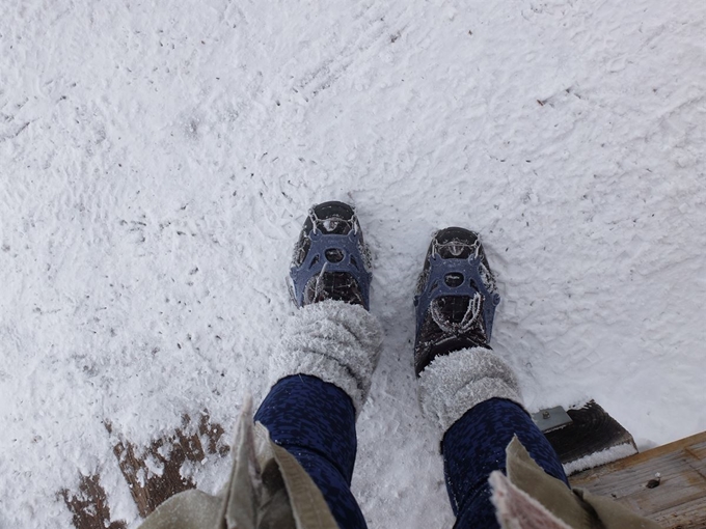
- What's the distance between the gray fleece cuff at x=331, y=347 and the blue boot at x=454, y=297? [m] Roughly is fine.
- approx 0.19 meters
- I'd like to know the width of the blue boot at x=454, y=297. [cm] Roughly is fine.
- Around 11 centimeters, I'd say.
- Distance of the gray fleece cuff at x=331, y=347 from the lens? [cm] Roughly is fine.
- 80 centimeters or so.
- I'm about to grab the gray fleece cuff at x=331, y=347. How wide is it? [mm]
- It measures about 120 millimeters.
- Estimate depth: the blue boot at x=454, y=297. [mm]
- 891 millimeters from the camera.
